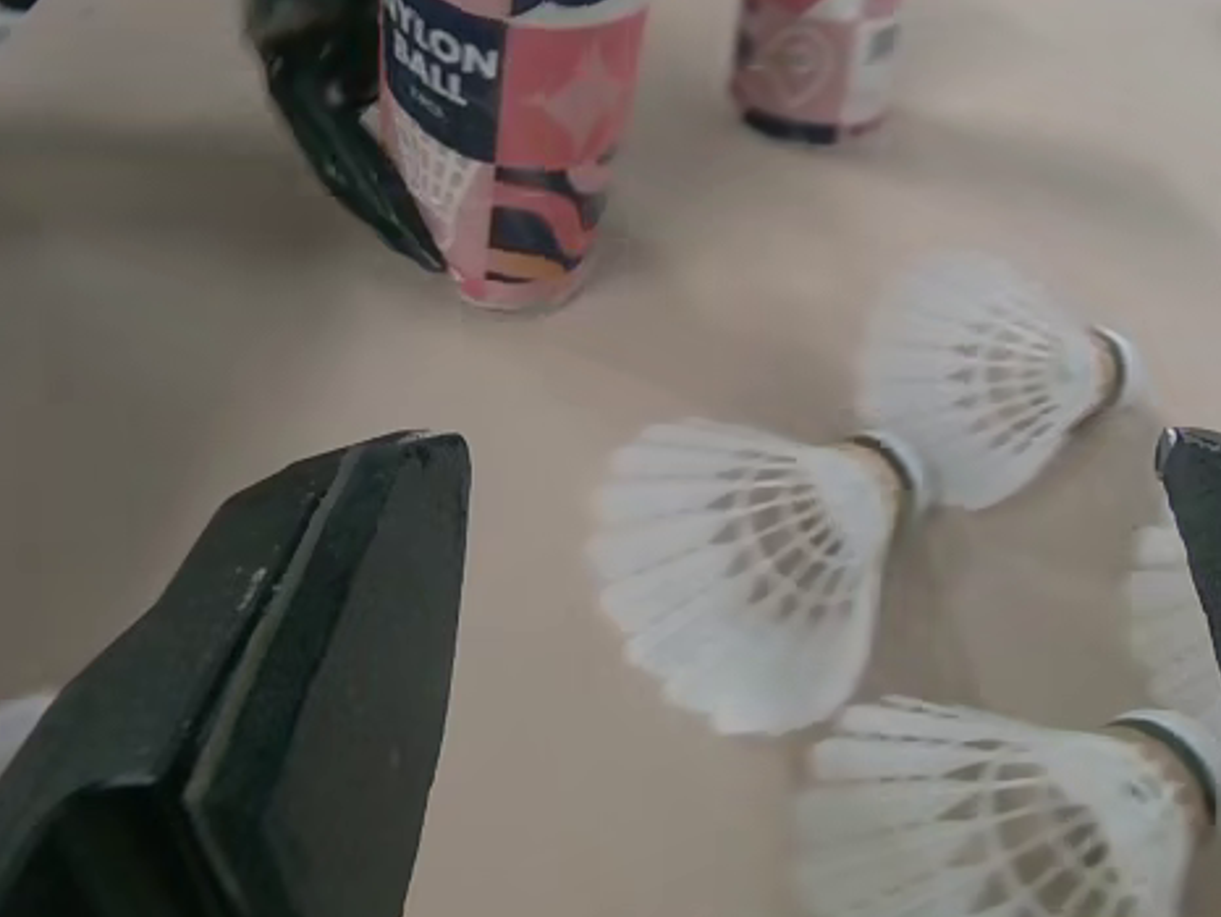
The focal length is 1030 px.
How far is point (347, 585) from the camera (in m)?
0.066
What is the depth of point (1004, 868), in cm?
16.6
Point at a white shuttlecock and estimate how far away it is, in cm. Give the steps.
Pixel: (983, 855)
Edge pixels: (803, 846), (1198, 846)
Apparent span = 1198 − 803 = 395 px
Physical span ≈ 6.6 cm
Depth = focal length × physical span ÷ apparent span = 1030 × 6.6 ÷ 395 = 17.2 cm
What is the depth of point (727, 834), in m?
0.179
